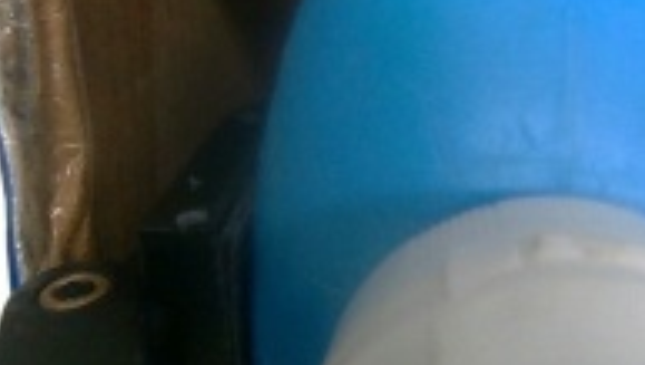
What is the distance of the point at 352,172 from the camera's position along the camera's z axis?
0.231ft

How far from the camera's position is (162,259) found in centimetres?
7.6

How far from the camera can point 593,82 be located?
63 millimetres

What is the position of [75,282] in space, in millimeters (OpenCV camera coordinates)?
(-23, 9, 74)

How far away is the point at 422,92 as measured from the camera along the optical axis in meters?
0.07

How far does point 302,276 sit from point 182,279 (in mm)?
12

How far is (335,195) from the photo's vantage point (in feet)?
0.23

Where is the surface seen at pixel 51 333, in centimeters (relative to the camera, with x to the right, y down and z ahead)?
(-2.3, 1.3, 6.8)

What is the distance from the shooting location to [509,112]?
0.06 meters

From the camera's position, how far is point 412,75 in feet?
0.22

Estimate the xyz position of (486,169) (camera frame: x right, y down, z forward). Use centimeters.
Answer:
(1.5, -0.1, 6.5)

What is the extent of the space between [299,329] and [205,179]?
0.02m

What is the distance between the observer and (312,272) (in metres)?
0.07

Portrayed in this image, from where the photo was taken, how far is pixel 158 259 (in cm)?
7.6
